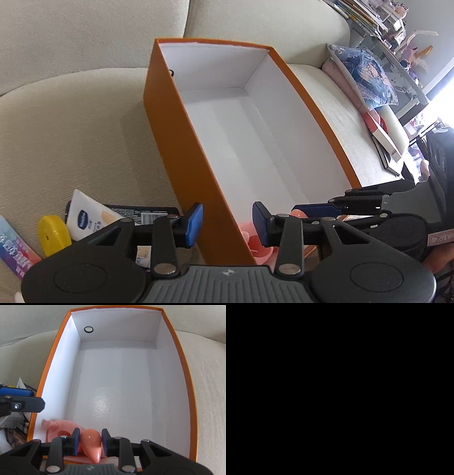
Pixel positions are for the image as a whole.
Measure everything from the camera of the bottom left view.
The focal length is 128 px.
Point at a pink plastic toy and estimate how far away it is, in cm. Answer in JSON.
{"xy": [92, 440], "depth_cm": 12.3}
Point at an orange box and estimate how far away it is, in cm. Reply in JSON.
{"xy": [192, 396], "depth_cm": 12.0}
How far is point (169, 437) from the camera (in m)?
0.19
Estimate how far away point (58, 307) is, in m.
0.35
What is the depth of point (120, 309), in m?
0.21
